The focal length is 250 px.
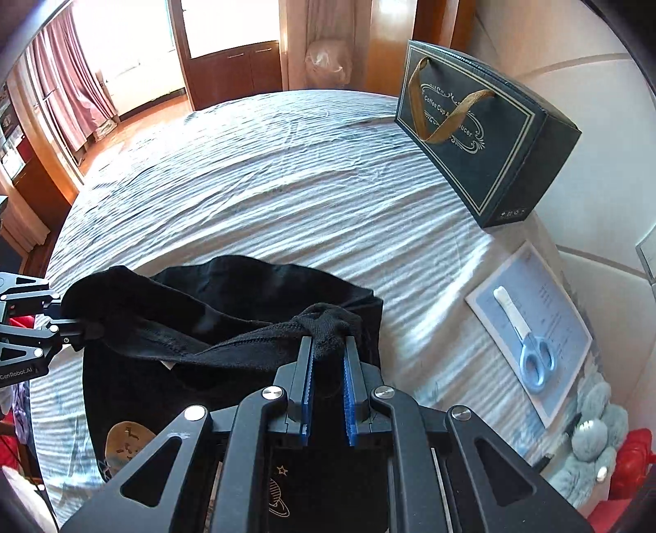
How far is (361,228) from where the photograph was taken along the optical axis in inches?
11.00

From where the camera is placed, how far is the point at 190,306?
0.545 feet

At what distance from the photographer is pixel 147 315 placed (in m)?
0.154

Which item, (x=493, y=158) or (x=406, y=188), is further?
(x=406, y=188)

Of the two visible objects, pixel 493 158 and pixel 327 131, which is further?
pixel 327 131

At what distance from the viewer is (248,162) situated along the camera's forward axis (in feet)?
1.122

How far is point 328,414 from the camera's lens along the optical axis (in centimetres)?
13.5

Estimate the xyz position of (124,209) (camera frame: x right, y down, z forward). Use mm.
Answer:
(-331, -114, 308)

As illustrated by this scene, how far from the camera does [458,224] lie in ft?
0.941

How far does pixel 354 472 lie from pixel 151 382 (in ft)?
0.504

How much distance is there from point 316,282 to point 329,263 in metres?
0.044

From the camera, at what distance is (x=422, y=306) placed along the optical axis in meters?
0.234

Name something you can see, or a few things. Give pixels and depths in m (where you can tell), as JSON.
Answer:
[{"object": "bedsheet", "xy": [267, 172], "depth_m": 0.328}, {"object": "paper sheet", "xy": [562, 328]}, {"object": "gift bag", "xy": [488, 135], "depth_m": 0.216}]

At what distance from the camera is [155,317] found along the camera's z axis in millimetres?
156

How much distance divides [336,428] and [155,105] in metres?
3.572

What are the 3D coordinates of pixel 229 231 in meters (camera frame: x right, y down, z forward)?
(-0.112, -0.054, 0.277)

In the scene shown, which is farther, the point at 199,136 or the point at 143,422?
the point at 199,136

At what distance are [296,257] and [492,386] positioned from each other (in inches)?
9.49
